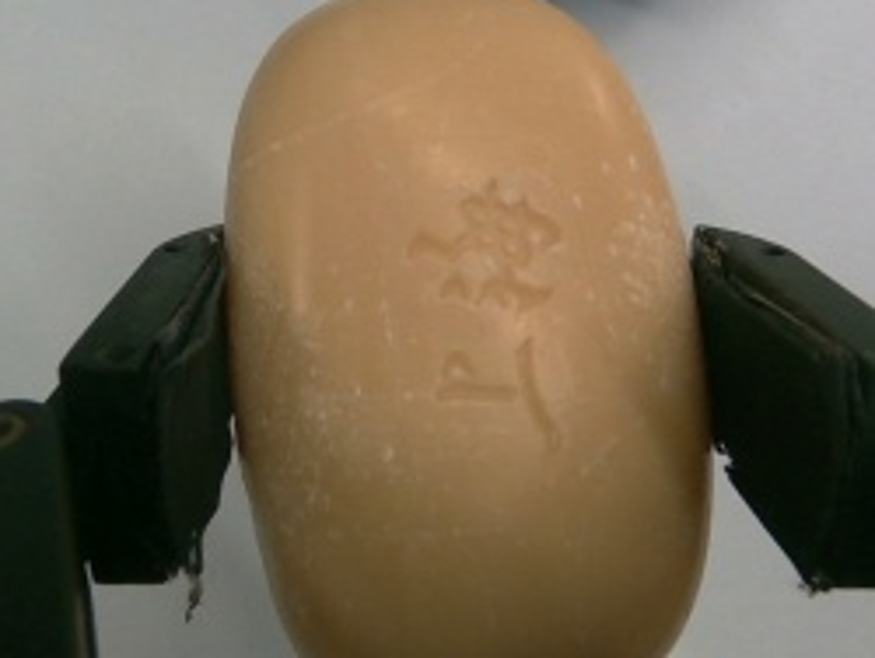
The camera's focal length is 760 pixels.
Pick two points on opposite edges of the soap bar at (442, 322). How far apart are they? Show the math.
Actual size ≈ 5.2 cm
Edges: (232, 329), (694, 314)
Size in pixels = √((694 − 232)² + (329 − 314)²) = 462 px
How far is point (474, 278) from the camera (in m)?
0.078
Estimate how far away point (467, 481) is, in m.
0.073
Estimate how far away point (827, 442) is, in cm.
7.1
